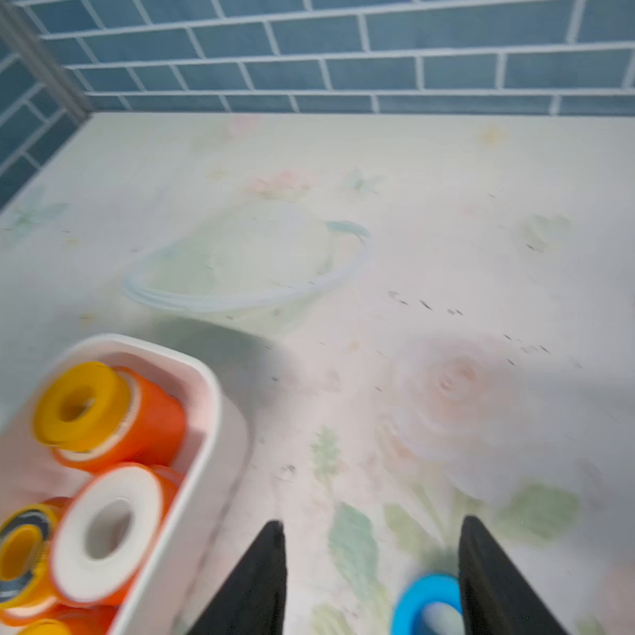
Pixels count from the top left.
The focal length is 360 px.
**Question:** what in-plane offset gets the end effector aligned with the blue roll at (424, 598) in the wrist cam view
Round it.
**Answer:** 1in to the right / 5in down

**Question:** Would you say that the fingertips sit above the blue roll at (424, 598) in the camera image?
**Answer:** Yes

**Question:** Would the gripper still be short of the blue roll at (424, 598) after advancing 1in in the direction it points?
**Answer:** Yes

